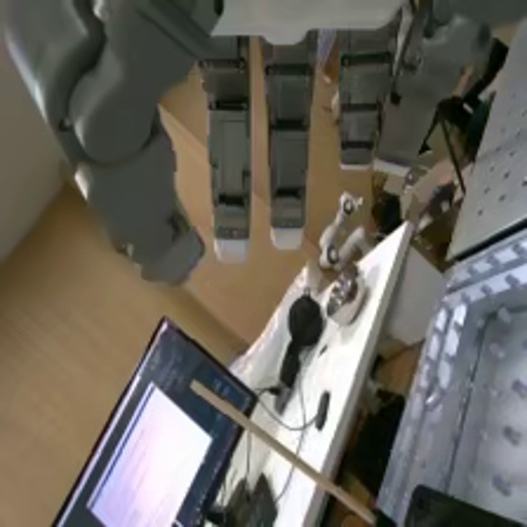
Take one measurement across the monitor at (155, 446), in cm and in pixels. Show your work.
Physical size ≈ 33.2 cm
Edge pixels: (107, 421), (221, 482)
Size in the image = √((221 - 107)² + (482 - 421)²) = 129 px
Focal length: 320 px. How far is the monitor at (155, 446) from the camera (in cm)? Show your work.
Distance = focal length · physical size / size in the image = 320 · 33.2 / 129 = 82.4 cm
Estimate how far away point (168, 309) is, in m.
2.533
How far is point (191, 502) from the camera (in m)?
0.824
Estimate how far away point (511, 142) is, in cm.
35.1
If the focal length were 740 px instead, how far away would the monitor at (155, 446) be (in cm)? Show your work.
Distance = focal length · physical size / size in the image = 740 · 33.2 / 129 = 190.4 cm
